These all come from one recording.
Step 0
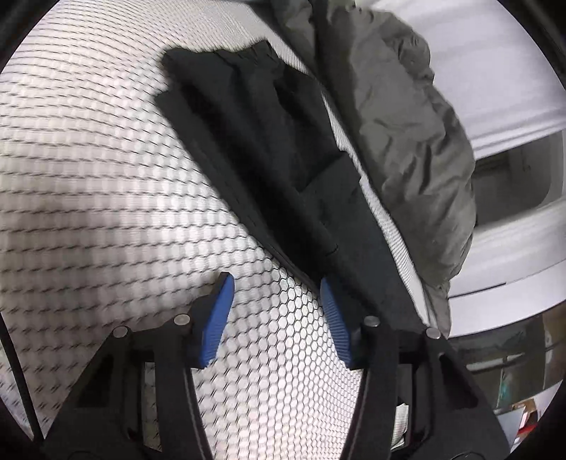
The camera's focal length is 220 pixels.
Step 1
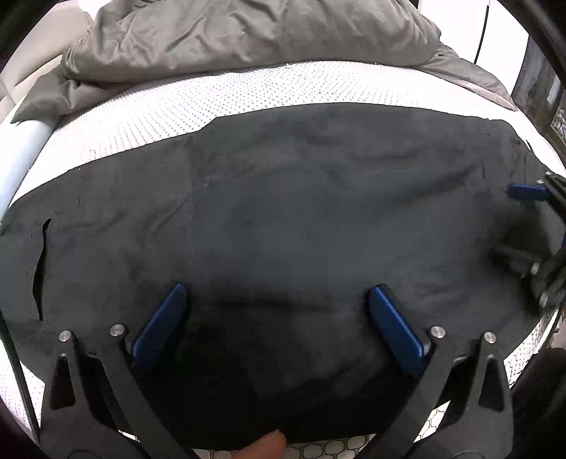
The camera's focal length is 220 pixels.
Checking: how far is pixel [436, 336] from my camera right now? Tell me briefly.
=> Pixel [436, 336] appears at a camera distance of 6.3 centimetres.
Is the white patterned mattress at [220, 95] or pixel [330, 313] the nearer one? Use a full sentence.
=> Of the white patterned mattress at [220, 95] and pixel [330, 313], the shallower in depth is pixel [330, 313].
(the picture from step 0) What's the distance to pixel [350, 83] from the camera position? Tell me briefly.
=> The distance from the camera to pixel [350, 83] is 37.0 centimetres.
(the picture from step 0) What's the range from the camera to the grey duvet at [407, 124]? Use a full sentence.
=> The scene depth at the grey duvet at [407, 124] is 41.8 centimetres.
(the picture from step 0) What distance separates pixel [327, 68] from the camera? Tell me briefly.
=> The depth of pixel [327, 68] is 37.8 centimetres.
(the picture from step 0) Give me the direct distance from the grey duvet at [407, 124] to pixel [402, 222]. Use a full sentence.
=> The 3D distance between the grey duvet at [407, 124] and pixel [402, 222] comes to 24.7 centimetres.
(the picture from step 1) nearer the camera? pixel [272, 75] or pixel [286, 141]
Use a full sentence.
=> In the comparison between pixel [272, 75] and pixel [286, 141], the closer to the camera is pixel [286, 141].
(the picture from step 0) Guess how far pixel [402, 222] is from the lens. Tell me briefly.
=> The z-distance from the camera to pixel [402, 222] is 49.1 centimetres.
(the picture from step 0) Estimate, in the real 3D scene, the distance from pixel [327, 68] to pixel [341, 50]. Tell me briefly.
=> The estimated distance from pixel [341, 50] to pixel [327, 68] is 5.7 centimetres.
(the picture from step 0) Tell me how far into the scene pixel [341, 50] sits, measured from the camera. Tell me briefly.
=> The depth of pixel [341, 50] is 33.9 centimetres.
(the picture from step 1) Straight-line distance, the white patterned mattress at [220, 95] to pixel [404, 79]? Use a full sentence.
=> The vector from the white patterned mattress at [220, 95] to pixel [404, 79] has a length of 41.6 centimetres.
